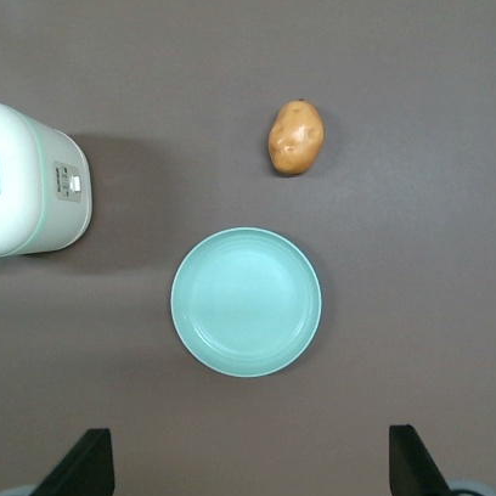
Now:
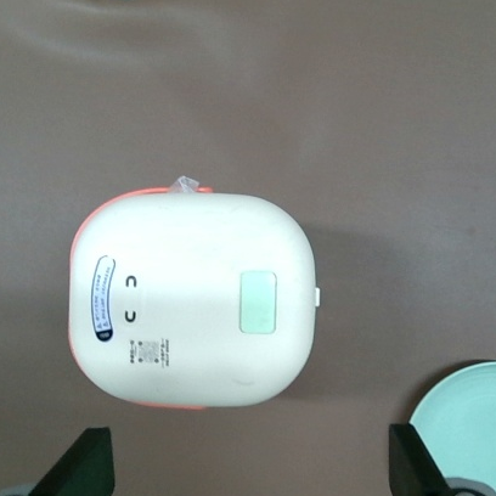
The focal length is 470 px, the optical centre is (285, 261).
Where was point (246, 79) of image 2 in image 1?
[27, 13]
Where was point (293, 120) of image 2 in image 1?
[70, 46]
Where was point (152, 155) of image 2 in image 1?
out of view
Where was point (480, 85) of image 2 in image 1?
[219, 6]
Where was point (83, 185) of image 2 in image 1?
out of view
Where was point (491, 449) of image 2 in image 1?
[243, 298]
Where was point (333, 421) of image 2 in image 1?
[123, 288]
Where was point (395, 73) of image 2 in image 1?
[149, 0]
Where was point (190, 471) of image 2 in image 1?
[16, 337]
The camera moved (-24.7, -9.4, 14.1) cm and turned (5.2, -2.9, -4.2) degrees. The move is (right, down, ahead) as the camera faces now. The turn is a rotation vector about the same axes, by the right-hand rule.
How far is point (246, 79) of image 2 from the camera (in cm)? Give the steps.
Same point in image 1: (27, 13)
Lens distortion: small
Corrected for the turn = (27, 13) rotated by (-5.2, 2.9, 4.2) degrees = (83, 54)
Disparity in x = 83 - 246 = -163 px
Pixels from centre = 83 - 285 = -202 px
Depth = (focal length * move right - pixels from centre * move ahead) / disparity = (470 * (-24.7) - (-202) * 14.1) / (-163) = (-11609 - (-2848.2)) / (-163) = -8760.8 / (-163) = 53.7 cm
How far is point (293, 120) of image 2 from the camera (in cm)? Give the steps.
Same point in image 1: (70, 46)
Lens distortion: small
Corrected for the turn = (70, 46) rotated by (-5.2, 2.9, 4.2) degrees = (119, 86)
Disparity in x = 119 - 293 = -174 px
Pixels from centre = 119 - 285 = -166 px
Depth = (focal length * move right - pixels from centre * move ahead) / disparity = (470 * (-24.7) - (-166) * 14.1) / (-174) = (-11609 - (-2340.6)) / (-174) = -9268.4 / (-174) = 53.3 cm
